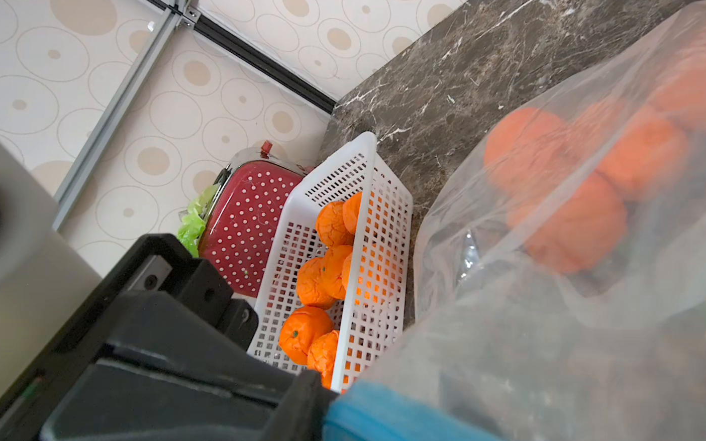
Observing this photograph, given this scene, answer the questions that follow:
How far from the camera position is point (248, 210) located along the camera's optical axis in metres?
0.636

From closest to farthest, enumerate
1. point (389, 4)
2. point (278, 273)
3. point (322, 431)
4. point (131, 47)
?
point (322, 431)
point (278, 273)
point (389, 4)
point (131, 47)

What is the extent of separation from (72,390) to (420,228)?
347mm

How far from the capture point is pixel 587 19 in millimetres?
318

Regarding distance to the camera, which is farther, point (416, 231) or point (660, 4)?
point (416, 231)

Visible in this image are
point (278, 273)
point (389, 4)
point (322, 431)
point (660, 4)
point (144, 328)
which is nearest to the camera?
point (322, 431)

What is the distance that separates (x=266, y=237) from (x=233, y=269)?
0.079 m

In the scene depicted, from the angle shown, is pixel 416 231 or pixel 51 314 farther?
pixel 416 231

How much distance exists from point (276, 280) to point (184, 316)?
43.3 centimetres

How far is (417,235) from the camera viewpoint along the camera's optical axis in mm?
414

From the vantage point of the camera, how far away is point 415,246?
0.412 meters

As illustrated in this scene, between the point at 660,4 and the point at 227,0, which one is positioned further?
the point at 227,0

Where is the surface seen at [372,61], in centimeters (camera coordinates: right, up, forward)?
(4.9, 35.6, 77.9)

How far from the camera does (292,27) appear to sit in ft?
2.504

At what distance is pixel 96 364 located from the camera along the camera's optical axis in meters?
0.115

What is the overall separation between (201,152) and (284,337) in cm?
52.2

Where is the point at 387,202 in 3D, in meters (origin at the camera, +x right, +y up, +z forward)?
(0.043, 0.022, 0.404)

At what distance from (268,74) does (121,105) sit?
0.333 metres

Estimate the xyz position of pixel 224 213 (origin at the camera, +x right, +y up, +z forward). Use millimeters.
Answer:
(-226, 15, 626)

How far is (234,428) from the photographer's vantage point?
10.4 cm

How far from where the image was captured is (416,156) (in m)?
0.499

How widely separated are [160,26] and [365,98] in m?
0.474

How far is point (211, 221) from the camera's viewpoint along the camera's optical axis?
0.632m
